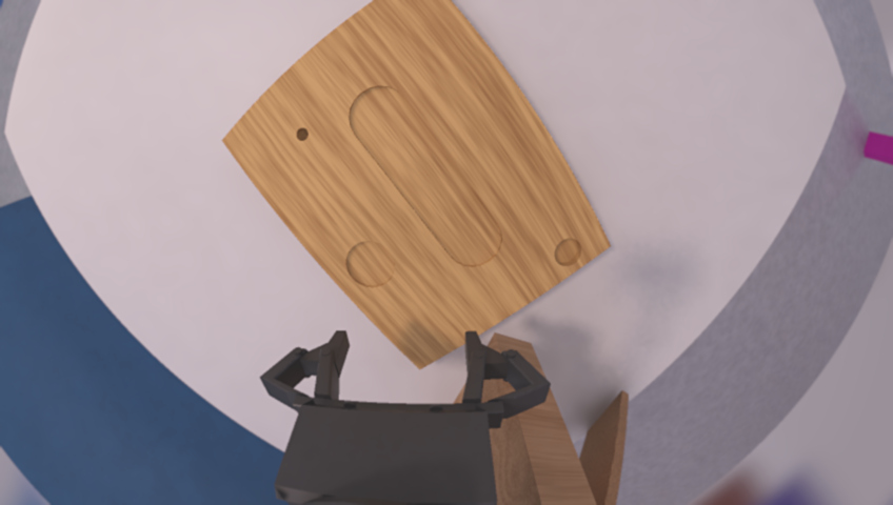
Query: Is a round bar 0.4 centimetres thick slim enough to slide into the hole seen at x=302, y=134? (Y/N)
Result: Y
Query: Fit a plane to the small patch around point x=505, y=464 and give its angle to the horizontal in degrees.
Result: 90
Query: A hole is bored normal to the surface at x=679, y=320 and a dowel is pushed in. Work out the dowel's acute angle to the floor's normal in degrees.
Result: 0
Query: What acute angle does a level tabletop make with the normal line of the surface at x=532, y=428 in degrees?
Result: 0
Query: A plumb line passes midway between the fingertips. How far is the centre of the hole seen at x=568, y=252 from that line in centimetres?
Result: 10.7
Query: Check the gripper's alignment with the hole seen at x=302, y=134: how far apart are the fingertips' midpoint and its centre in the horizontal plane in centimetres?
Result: 12.3
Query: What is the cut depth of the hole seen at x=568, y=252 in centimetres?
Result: 0.7
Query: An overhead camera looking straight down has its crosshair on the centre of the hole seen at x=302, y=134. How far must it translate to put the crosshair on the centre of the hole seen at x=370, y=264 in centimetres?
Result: 9.2
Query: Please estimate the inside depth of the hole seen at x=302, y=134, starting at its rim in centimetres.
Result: 0.7
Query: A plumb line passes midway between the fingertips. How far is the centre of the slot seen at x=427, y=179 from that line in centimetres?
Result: 7.7
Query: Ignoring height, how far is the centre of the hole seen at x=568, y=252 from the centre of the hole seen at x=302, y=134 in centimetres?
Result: 18.3
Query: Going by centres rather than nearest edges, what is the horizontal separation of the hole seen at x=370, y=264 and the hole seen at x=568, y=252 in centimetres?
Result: 12.9
